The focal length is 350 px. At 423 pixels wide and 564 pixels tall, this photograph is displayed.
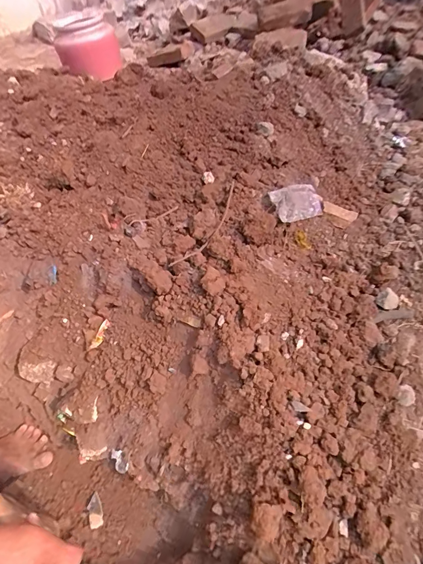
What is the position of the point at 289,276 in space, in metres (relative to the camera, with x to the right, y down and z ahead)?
(0.147, -0.010, 0.659)

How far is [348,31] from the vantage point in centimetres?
136.9

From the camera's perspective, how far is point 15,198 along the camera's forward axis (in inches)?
32.37

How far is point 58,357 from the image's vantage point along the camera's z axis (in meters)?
0.683

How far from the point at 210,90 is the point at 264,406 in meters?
0.760

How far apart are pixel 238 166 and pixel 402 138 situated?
69.8 cm

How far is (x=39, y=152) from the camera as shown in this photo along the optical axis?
83.9 centimetres

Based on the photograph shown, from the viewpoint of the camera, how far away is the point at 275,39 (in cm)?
133.1

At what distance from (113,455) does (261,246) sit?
1.537ft

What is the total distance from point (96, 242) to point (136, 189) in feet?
0.492

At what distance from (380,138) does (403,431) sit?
0.897 m

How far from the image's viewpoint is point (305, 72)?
110.7 centimetres

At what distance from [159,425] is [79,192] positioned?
0.507 meters

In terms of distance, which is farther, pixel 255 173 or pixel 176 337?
pixel 255 173

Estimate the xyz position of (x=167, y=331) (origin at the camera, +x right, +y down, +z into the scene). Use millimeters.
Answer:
(-77, 86, 610)

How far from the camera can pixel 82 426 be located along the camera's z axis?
65.5 centimetres

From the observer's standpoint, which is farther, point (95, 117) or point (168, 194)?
point (95, 117)

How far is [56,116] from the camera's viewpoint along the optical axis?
927 millimetres

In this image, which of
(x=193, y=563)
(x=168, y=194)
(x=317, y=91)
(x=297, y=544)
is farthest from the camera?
(x=317, y=91)

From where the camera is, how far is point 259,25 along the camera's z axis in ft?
4.728

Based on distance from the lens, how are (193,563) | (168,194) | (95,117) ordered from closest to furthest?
1. (193,563)
2. (168,194)
3. (95,117)

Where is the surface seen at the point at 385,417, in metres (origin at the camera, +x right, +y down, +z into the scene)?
(0.295, 0.230, 0.595)

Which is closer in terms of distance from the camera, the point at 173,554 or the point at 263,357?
the point at 263,357
